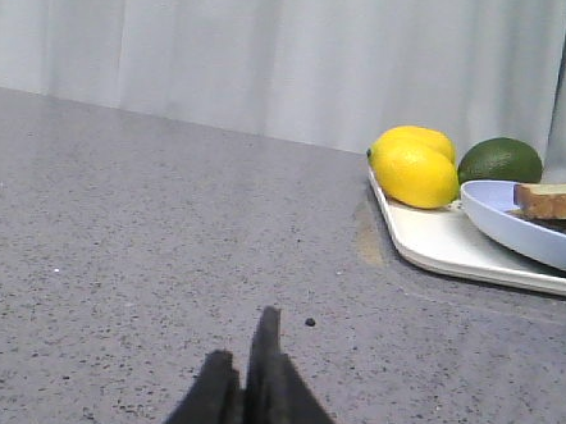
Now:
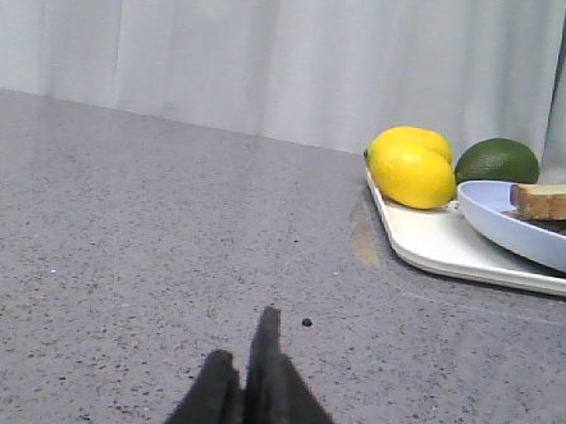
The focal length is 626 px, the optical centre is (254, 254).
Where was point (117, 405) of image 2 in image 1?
[121, 404]
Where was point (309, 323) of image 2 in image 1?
[312, 323]
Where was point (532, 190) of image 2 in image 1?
[535, 189]
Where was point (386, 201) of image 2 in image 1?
[389, 201]
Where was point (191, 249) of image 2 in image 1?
[194, 248]
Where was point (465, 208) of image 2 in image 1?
[468, 207]
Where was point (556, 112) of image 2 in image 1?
[559, 111]
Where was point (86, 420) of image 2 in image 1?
[90, 420]
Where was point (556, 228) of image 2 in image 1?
[560, 228]
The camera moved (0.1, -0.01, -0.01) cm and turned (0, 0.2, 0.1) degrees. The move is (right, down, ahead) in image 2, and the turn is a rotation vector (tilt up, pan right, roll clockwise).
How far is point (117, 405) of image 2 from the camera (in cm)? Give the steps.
In image 1: (121, 404)
Lens distortion: small
Without the rotation = (121, 404) rotated by (0, -0.2, -0.1) degrees = (119, 404)
Shift in x = 119 - 117 = 2 px, too small to triangulate
Depth by eye: about 25.2 cm
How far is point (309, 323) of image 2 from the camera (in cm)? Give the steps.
In image 1: (312, 323)
Lens distortion: small
Without the rotation = (312, 323) rotated by (0, -0.2, -0.1) degrees = (310, 323)
Shift in x = 310 - 309 = 1 px, too small to triangulate
Depth by eye: about 33.7 cm
